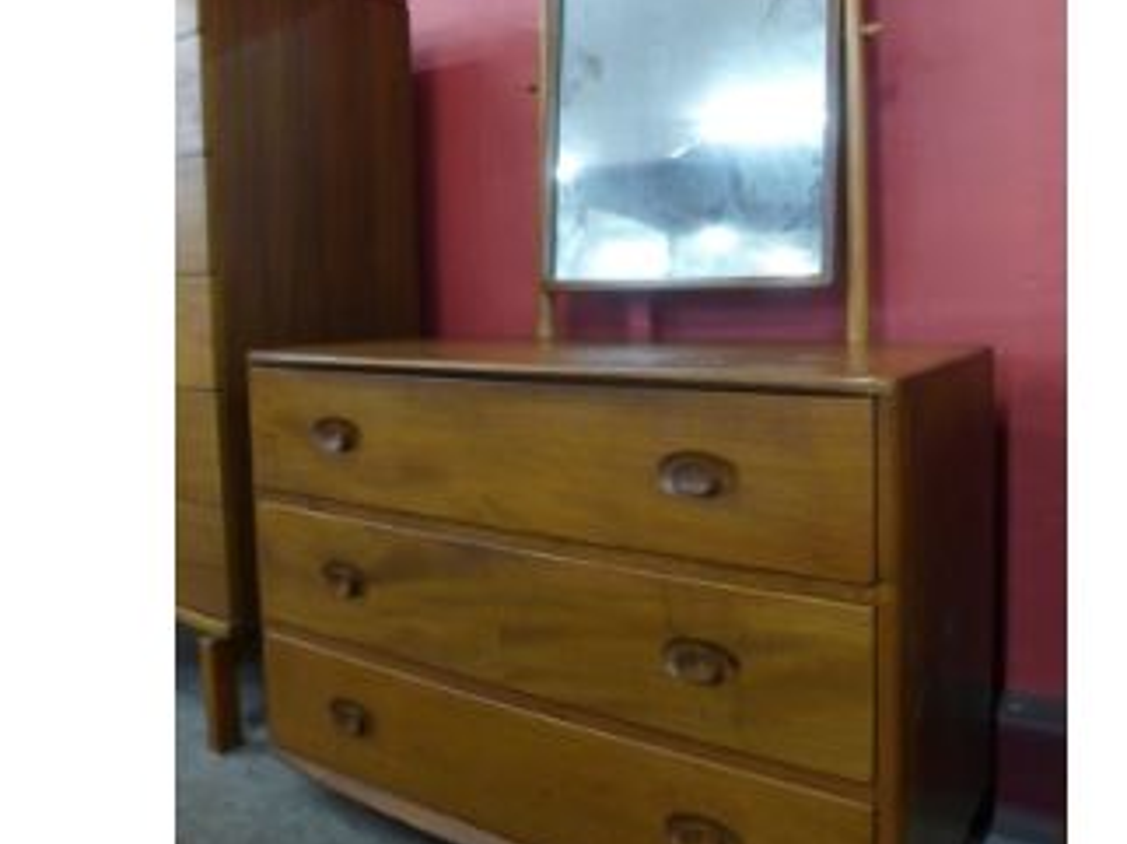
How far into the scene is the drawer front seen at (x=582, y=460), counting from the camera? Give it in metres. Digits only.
1.31
